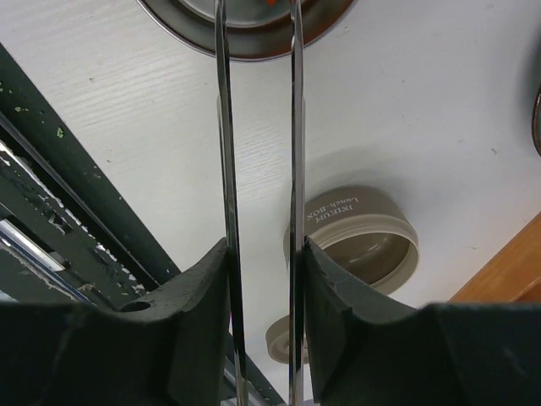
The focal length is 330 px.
Estimate the true distance between pixel (450, 274) and pixel (127, 172). Give it in cm. Digits only.
38.1
I want to know how far pixel (50, 239) is from the camera. Give it in cm. Digits only.
27.7
Work out how far pixel (312, 295) is from the camera's viewpoint. Give it in cm. Digits only.
9.4
What's the distance from my viewpoint to pixel (454, 373) (cm)? Digits only.
3.1
What's the camera depth reading for pixel (450, 274) (cm)? Digits only.
40.2
How far is pixel (185, 84) from where the picture was taken (cm)? Digits only.
20.9
What's the camera's distance to pixel (96, 115) (cm)? Digits only.
21.4
please estimate depth for pixel (127, 172)
Give it in cm. Digits only.
24.6
